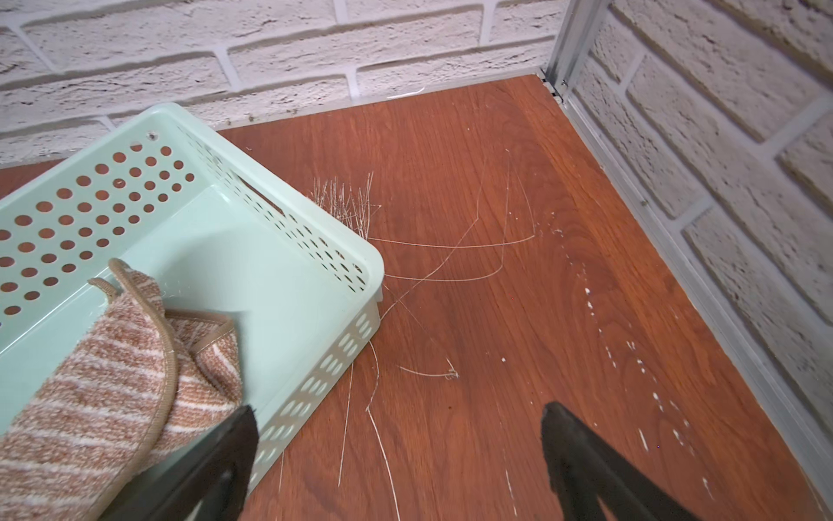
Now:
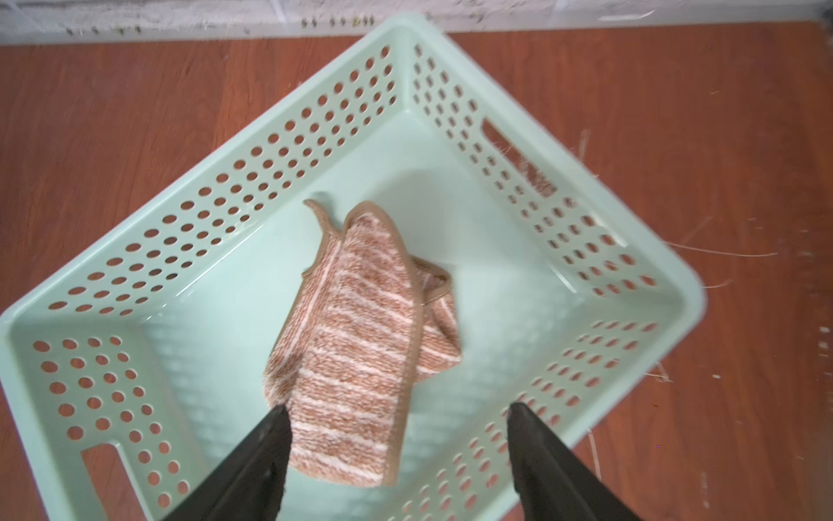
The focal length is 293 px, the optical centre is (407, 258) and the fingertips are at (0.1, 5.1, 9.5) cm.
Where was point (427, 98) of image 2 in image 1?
[216, 172]
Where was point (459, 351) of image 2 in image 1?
[232, 398]
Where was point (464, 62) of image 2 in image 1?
[212, 134]
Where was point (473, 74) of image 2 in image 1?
[218, 142]
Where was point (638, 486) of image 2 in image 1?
[442, 512]
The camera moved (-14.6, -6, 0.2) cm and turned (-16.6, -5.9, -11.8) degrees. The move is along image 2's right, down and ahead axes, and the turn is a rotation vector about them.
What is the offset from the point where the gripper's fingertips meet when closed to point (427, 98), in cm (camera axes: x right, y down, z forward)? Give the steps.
Same point in image 1: (216, 172)
Lens distortion: small
Without the rotation = (216, 172) rotated by (16.6, 5.9, 11.8) degrees = (263, 37)
Shift in x = 263 - 427 = -164 px
Pixels from centre = 263 - 407 = -144 px
Depth = (focal length * move right - pixels from centre * move ahead) / shift = (293 * (-14.6) - (-144) * 0.2) / (-164) = (-4277.8 - (-28.8)) / (-164) = -4249 / (-164) = 25.9 cm
Right of the camera ~ 1.8 cm
Down from the camera ~ -13.1 cm
Offset = (right, down, depth) - fingertips = (1.8, -13.1, 25.9) - (0.1, 5.1, 9.5) = (1.7, -18.2, 16.4) cm
Would closing now pinch that exact spot? no
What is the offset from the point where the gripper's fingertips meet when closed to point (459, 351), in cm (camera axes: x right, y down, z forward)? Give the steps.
Same point in image 1: (232, 398)
Lens distortion: small
Without the rotation = (232, 398) rotated by (16.6, 5.9, 11.8) degrees = (268, 270)
Shift in x = 268 - 459 = -191 px
Pixels from centre = 268 - 407 = -139 px
Depth = (focal length * move right - pixels from centre * move ahead) / shift = (293 * (-14.6) - (-139) * 0.2) / (-191) = (-4277.8 - (-27.8)) / (-191) = -4250 / (-191) = 22.3 cm
Right of the camera ~ 4.0 cm
Down from the camera ~ 6.6 cm
Offset = (right, down, depth) - fingertips = (4.0, 6.6, 22.3) - (0.1, 5.1, 9.5) = (3.9, 1.5, 12.8) cm
Would closing now pinch that exact spot? no
